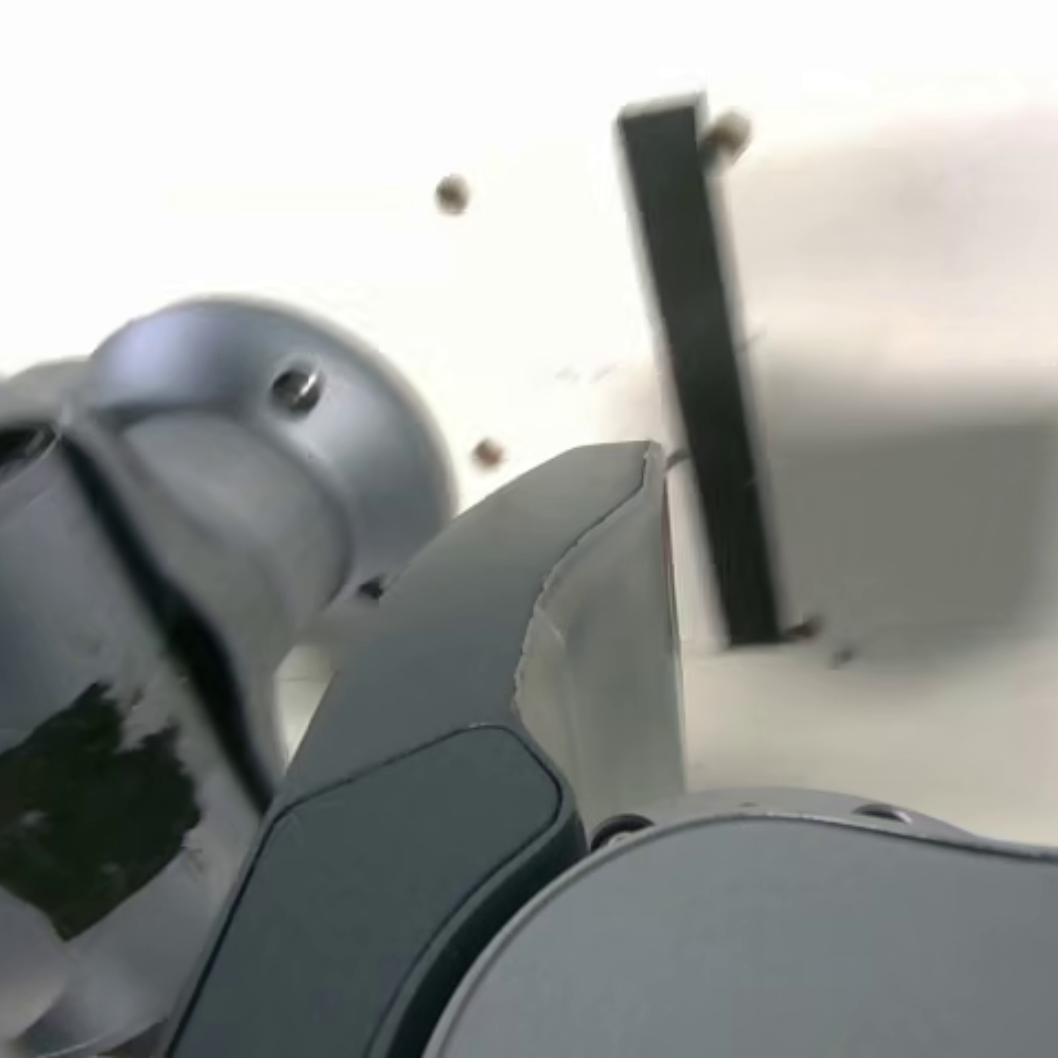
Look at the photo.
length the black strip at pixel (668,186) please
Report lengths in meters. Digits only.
0.146
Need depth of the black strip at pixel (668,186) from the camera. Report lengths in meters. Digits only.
0.191
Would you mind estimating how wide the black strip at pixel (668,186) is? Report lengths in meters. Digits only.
0.016
